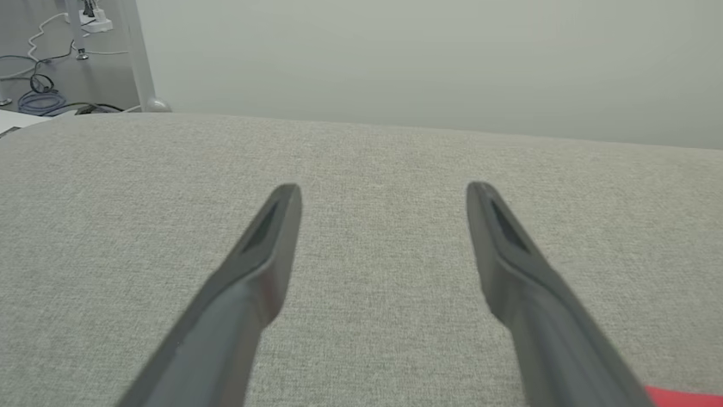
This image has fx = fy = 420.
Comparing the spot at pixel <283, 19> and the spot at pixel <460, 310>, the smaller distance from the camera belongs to the spot at pixel <460, 310>.
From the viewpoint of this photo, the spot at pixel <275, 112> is 68.8 cm away.
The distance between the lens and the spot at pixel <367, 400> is 21.1 cm.
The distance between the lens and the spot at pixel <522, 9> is 56.0 cm.
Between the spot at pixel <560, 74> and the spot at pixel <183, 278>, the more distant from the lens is the spot at pixel <560, 74>.
